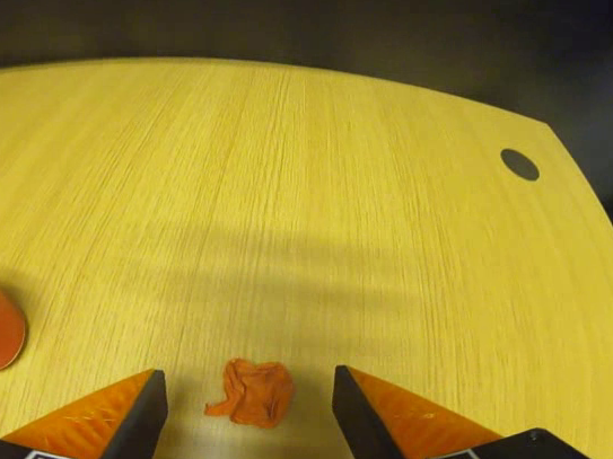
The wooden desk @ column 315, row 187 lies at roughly 29.1 centimetres from the camera.
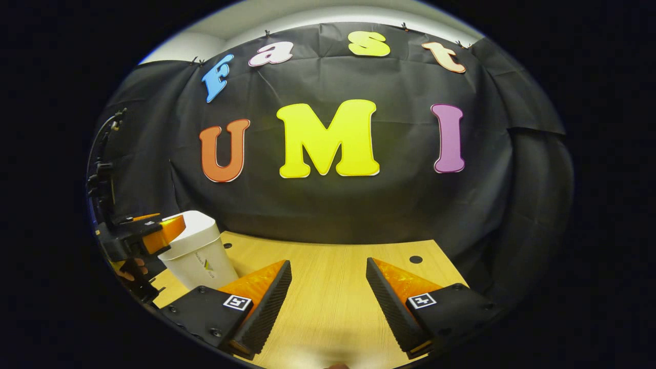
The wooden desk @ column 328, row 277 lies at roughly 48.3 centimetres from the camera.
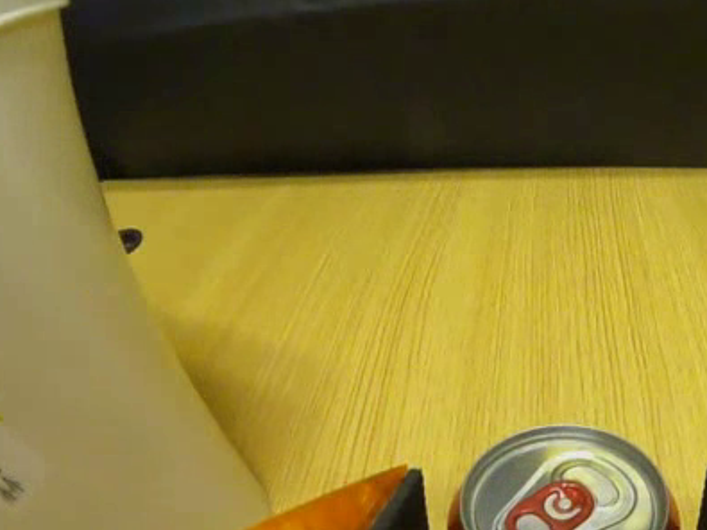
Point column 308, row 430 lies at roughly 29.1 centimetres from the camera.
